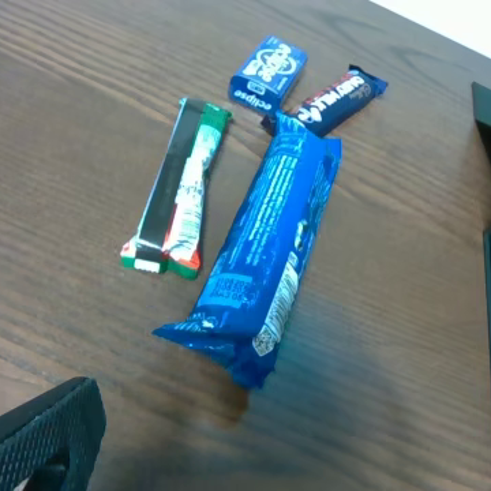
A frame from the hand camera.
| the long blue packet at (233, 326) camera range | 0.184m. |
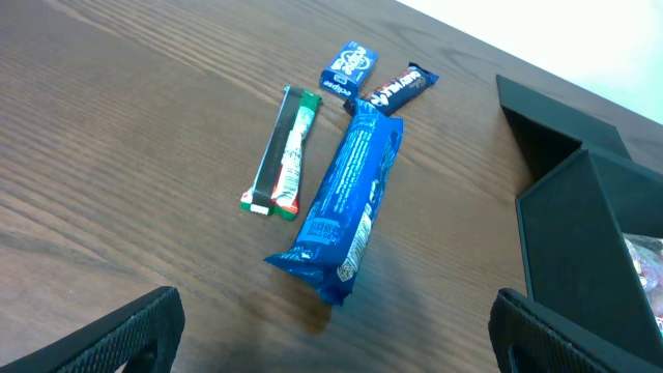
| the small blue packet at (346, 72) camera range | 0.334m. |
